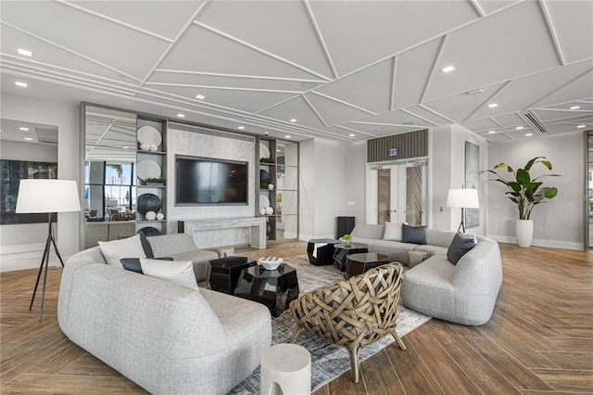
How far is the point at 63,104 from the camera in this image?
5.23 metres

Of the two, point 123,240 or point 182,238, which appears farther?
point 182,238

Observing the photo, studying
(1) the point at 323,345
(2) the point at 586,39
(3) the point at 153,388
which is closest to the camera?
(3) the point at 153,388

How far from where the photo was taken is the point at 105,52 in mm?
3334

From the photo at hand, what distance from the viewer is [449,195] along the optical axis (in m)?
5.73

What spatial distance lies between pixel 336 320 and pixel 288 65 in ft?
9.67

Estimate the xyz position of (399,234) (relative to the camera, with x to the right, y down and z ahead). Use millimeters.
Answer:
(2000, 709, 5699)

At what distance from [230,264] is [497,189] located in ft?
26.5

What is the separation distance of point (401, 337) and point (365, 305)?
0.94 meters

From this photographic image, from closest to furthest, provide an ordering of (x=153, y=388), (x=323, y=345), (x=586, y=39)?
(x=153, y=388) → (x=323, y=345) → (x=586, y=39)

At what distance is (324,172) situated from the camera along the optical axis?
8.64 meters

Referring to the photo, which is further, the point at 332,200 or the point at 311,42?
the point at 332,200

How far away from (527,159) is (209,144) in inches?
326

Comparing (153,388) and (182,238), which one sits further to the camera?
(182,238)

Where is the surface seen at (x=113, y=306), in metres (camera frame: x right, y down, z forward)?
(-1.22, 0.73, 1.96)

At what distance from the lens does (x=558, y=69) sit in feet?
12.0

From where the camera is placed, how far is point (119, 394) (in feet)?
6.13

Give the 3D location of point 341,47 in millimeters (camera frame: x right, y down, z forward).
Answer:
(485, -1617, 3180)

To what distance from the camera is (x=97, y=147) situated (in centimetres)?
525

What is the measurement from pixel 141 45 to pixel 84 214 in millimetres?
3428

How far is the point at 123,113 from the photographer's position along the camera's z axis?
219 inches

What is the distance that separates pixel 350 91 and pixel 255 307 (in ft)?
11.6

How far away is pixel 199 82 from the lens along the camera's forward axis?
13.8 ft
